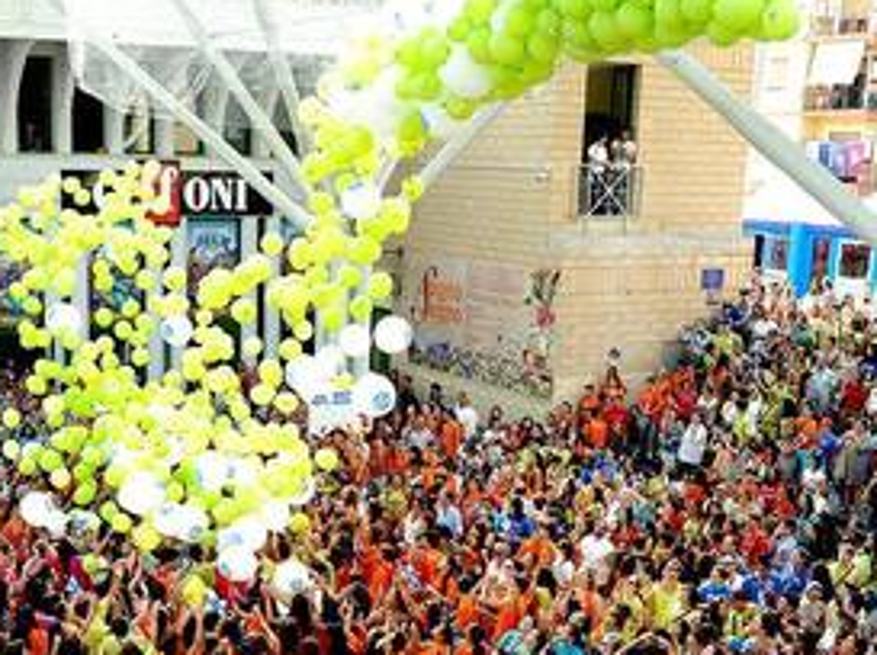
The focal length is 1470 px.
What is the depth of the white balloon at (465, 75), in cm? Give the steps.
Edges: (448, 56), (484, 96)
Physical size: about 29.0 cm
Apparent size = sqrt((484 - 448)^2 + (96 - 56)^2) = 54 px
Distance = focal length * physical size / apparent size = 1470 * 29.0 / 54 = 789.4 cm
